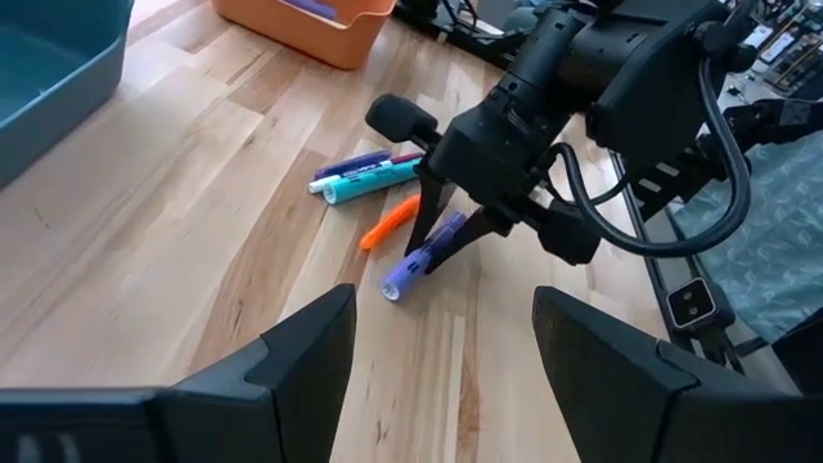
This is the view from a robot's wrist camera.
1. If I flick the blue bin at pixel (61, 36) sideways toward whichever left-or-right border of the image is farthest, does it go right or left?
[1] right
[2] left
[1]
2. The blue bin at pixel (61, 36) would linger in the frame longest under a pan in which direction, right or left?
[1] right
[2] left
[2]
